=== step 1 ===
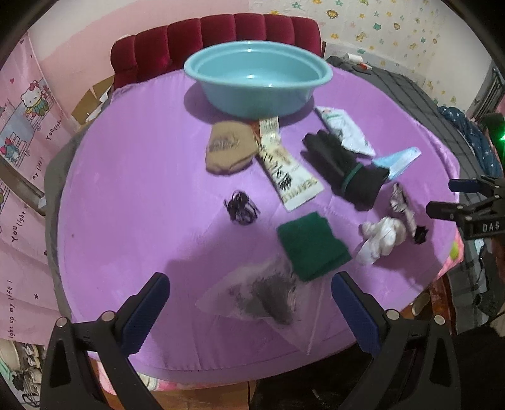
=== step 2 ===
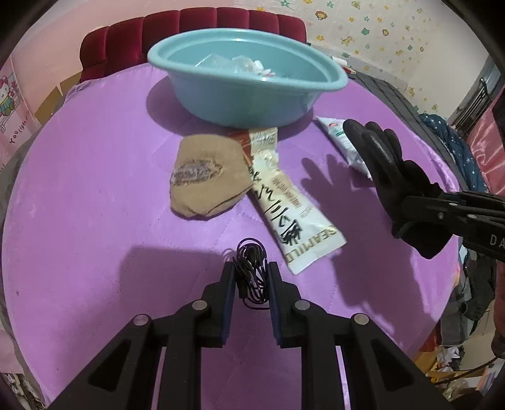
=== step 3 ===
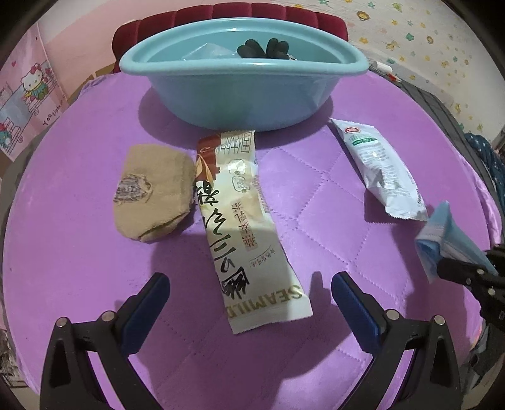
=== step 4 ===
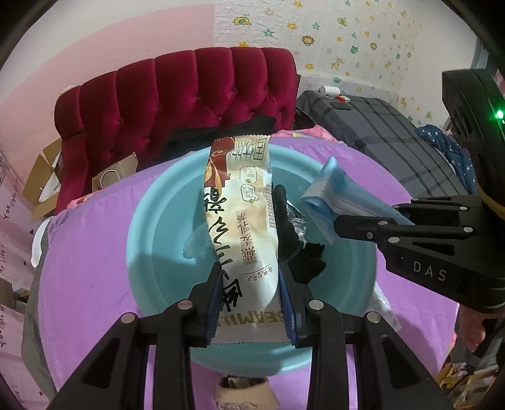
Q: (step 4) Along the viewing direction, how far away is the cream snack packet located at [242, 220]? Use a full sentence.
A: From the lens, the cream snack packet located at [242, 220] is about 12.3 centimeters away.
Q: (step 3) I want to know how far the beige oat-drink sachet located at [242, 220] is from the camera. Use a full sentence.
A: The camera is separated from the beige oat-drink sachet located at [242, 220] by 12.9 centimeters.
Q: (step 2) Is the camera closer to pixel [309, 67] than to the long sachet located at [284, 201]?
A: No
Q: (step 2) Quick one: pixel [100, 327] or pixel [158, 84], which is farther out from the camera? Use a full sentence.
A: Of pixel [158, 84] and pixel [100, 327], the one farther from the camera is pixel [158, 84].
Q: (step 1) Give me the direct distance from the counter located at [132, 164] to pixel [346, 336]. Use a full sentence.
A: The distance of the counter located at [132, 164] from pixel [346, 336] is about 38.8 centimeters.
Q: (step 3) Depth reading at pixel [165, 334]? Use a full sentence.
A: The distance between the lens and pixel [165, 334] is 11.0 centimeters.
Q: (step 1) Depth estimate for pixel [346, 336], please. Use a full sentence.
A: Measured from the camera, pixel [346, 336] is 17.6 centimeters away.
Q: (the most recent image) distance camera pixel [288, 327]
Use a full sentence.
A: The camera sees pixel [288, 327] at a depth of 7.5 centimeters.
